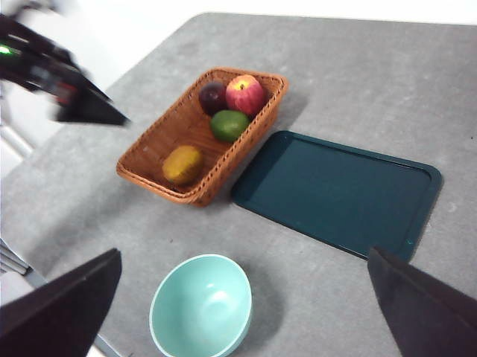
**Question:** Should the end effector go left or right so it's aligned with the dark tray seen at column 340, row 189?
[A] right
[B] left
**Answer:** [A]

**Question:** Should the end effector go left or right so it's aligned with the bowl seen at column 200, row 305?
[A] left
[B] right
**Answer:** [A]

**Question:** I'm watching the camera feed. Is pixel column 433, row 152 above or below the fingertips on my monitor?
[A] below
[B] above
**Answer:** [B]

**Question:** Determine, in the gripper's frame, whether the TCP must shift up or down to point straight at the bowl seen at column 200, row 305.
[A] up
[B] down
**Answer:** [B]

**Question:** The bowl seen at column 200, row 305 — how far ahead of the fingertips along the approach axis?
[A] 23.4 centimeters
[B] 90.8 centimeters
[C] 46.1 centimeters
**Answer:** [A]

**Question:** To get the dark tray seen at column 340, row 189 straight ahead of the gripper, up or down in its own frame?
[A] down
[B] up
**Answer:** [A]

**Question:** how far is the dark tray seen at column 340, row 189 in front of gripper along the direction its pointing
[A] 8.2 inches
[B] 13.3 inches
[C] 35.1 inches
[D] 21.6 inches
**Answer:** [B]

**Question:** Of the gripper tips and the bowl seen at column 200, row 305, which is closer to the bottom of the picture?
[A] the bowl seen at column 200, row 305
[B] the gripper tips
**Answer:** [A]

